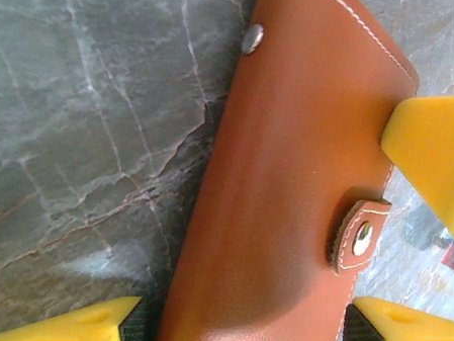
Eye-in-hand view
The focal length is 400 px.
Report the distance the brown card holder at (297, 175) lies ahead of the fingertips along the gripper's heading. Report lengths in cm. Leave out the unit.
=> 0.9
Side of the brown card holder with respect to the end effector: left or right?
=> right
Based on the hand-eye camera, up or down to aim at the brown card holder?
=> up
